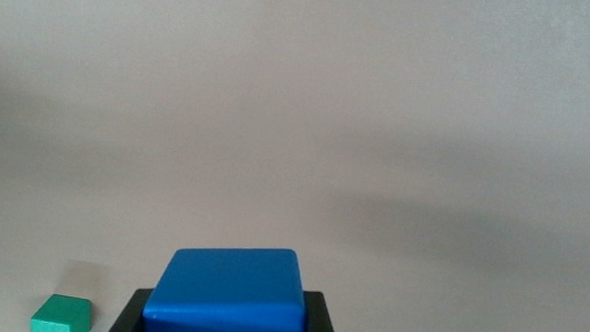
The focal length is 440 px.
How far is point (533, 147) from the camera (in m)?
0.451
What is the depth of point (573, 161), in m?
0.452
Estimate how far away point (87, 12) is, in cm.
44.8
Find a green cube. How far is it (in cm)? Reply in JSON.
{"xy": [61, 318], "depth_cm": 50.8}
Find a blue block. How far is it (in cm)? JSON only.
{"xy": [224, 311], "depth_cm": 12.9}
